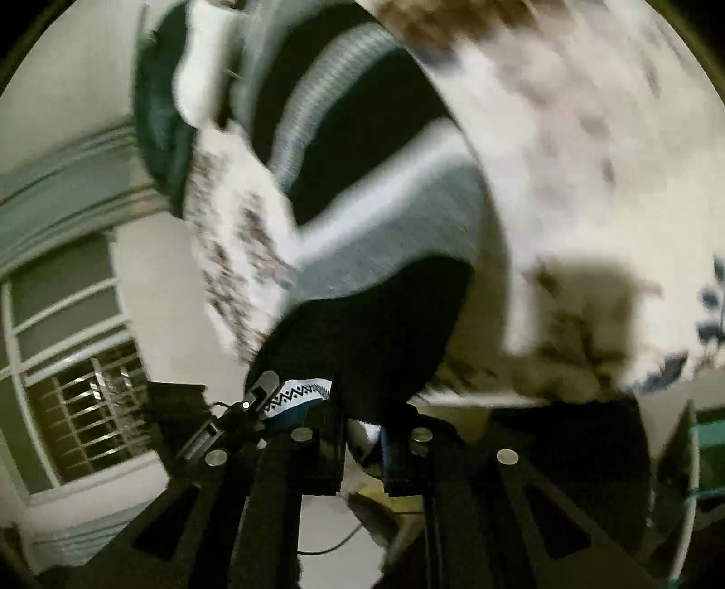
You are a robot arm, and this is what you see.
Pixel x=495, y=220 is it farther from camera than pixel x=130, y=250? no
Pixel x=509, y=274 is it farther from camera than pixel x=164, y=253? no
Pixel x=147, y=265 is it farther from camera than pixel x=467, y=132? yes
